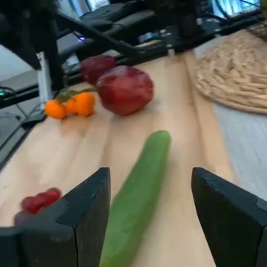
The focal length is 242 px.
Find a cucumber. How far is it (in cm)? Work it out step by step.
Pixel: (137, 191)
Endpoints: (116, 193), (156, 205)
Span in pixels = √((156 − 116)² + (205 − 193)²) = 42 px
Physical span ≈ 3.8 cm
Depth = focal length × physical span ÷ span in pixels = 242 × 3.8 ÷ 42 = 21.9 cm
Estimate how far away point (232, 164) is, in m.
0.240
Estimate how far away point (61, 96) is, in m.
0.484
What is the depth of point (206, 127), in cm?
30.3
